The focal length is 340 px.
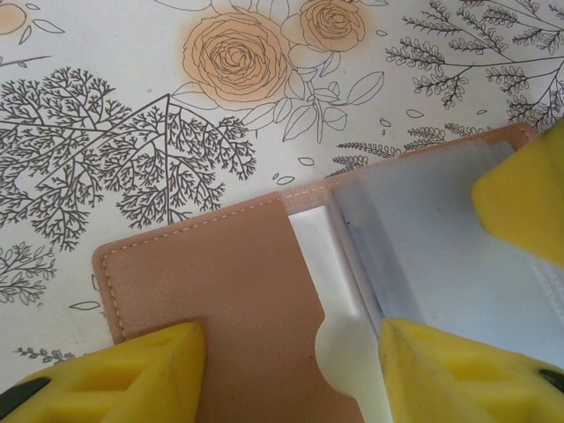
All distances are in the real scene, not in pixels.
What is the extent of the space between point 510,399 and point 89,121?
0.130 metres

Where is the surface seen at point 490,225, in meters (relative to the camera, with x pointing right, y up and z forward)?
(0.058, -0.004, 0.096)

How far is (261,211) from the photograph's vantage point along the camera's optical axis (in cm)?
11.2

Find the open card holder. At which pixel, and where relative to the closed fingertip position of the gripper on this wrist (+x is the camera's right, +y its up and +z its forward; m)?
(238,291), offset (-0.016, 0.010, 0.011)

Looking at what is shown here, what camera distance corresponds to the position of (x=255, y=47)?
0.127 metres

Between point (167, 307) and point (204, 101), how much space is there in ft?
0.225

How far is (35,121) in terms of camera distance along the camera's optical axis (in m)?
0.108

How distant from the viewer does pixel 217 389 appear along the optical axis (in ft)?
0.318

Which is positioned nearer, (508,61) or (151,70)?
(151,70)

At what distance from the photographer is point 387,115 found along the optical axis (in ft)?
0.421

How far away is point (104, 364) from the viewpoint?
0.233 feet

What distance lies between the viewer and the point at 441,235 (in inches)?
4.70

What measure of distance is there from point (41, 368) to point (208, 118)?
8.8cm

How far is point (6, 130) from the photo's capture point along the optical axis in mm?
106

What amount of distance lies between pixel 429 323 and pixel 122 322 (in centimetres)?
9.5

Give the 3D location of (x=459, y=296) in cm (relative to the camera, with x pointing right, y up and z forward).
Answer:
(5.9, -2.8, 11.5)

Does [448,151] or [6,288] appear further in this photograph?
[448,151]

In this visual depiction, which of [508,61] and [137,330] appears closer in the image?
[137,330]
